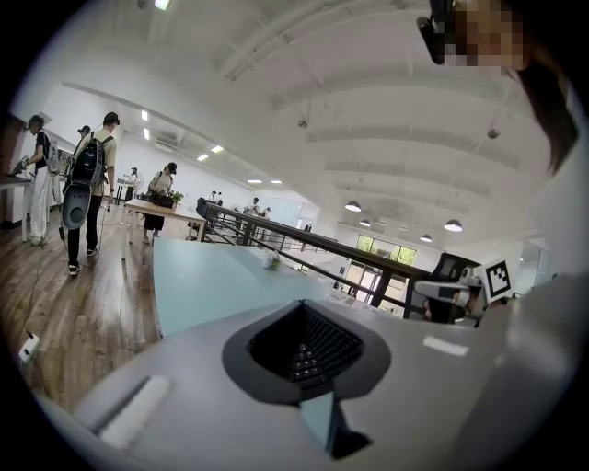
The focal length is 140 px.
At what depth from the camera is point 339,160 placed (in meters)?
4.040

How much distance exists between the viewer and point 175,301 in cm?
29.1

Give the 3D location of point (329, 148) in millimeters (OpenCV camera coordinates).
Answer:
(972, -2518, 3664)

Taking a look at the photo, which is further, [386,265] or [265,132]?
[265,132]

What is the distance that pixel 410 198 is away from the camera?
3.757 metres

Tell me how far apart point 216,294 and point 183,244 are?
52.1 centimetres

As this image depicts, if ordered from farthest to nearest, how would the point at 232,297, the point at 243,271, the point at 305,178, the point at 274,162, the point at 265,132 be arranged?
the point at 305,178 → the point at 274,162 → the point at 265,132 → the point at 243,271 → the point at 232,297

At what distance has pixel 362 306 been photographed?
55.2 centimetres

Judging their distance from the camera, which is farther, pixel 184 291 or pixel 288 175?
pixel 288 175

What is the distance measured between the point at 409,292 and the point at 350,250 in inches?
17.06

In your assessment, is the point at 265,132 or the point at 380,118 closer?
the point at 380,118

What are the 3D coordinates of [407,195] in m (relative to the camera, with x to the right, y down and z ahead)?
(3.646, -1.270, 3.805)

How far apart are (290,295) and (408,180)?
4634 mm

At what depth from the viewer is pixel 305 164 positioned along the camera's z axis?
164.19 inches

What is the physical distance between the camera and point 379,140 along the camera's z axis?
262.1cm

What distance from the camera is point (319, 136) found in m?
3.300

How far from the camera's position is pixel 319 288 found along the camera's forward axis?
73.6 centimetres

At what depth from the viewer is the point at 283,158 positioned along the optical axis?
3.530 m

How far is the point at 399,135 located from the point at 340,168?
212.0 centimetres

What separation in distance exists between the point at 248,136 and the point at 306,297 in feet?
10.893

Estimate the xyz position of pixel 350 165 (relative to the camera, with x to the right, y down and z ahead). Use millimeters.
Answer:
(1715, -2218, 4052)

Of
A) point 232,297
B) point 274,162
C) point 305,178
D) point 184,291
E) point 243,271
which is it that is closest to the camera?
point 184,291

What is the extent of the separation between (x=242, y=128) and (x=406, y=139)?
139.34 inches
